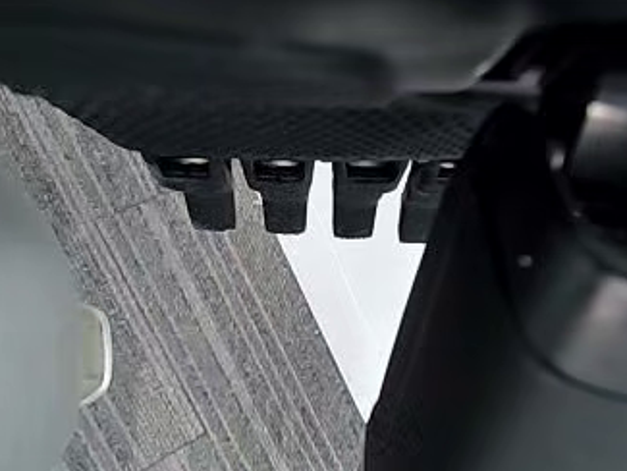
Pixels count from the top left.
Looking through the camera, the spot at pixel column 506, row 56 is about 5.3 cm away.
For the spot at pixel column 276, row 251 versus the spot at pixel column 415, row 103, the deeper object is the spot at pixel column 276, row 251.
From the viewpoint of this photo, the spot at pixel column 49, row 190 is 51.4 cm away.
Comparing how far the spot at pixel column 170, row 369 and the spot at pixel column 591, row 443 are from the camera, the nearer is the spot at pixel column 591, row 443.
The camera is separated from the spot at pixel column 199, row 340 by 52.8 cm.
Measured in 3D, the distance from the spot at pixel column 49, row 190 to the spot at pixel column 591, row 443 is 53.4 cm.
The vector from the spot at pixel column 415, row 103 to the spot at pixel column 199, row 340 has a length of 48.4 cm.
